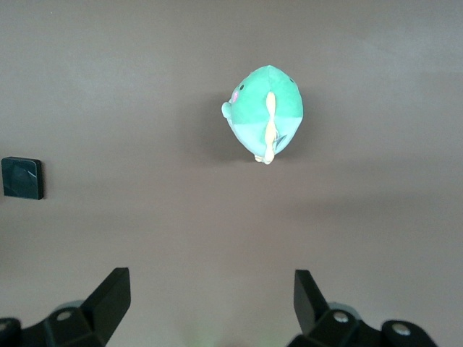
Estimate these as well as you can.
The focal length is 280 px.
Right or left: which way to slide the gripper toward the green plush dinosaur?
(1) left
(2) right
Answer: 2
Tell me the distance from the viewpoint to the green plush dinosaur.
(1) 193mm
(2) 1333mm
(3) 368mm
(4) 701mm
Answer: 3
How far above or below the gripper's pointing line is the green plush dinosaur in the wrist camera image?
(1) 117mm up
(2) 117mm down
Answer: 1
